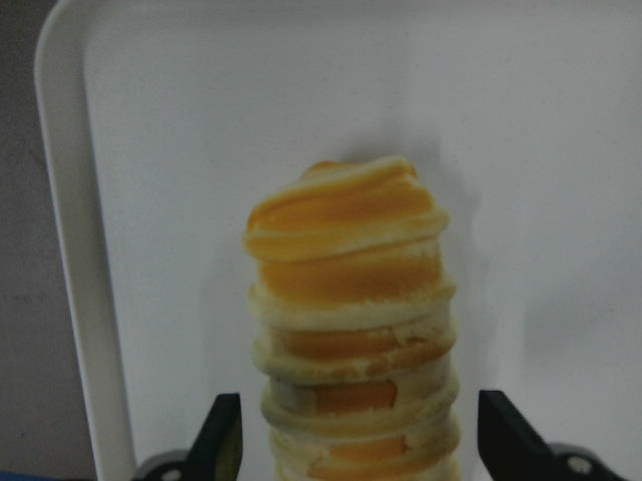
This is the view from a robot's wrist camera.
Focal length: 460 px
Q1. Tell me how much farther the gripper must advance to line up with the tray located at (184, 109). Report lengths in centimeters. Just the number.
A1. 1.2

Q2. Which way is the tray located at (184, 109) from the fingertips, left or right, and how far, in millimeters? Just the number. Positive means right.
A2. -61

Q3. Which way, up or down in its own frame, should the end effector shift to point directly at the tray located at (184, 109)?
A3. up

